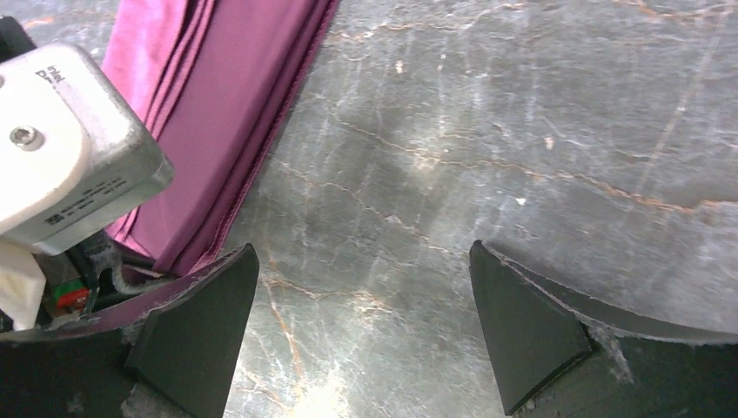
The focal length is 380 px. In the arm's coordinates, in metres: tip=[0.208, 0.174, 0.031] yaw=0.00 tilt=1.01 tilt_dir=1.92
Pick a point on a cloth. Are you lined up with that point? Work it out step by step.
Cloth: pixel (211, 96)
Going straight down, the gripper lands at: (390, 248)
Offset right in the picture ~ -0.119 m
Offset up in the picture ~ 0.089 m
Picture right, in the arm's axes = (cos(yaw), sin(yaw)) = (cos(0.00), sin(0.00)) = (1.000, 0.000)
Picture up, in the arm's axes = (-sin(yaw), cos(yaw)) = (0.000, 1.000)
Move = offset right * picture right + offset up * picture up = -0.119 * (1.000, 0.000) + 0.089 * (0.000, 1.000) = (-0.119, 0.089) m
Target = tip + move = (0.208, 0.174) + (-0.119, 0.089) = (0.089, 0.263) m
Distance to move = sqrt((-0.119)**2 + 0.089**2) = 0.149 m
Lined up (within 0.02 m)? 0.149 >= 0.02, so no
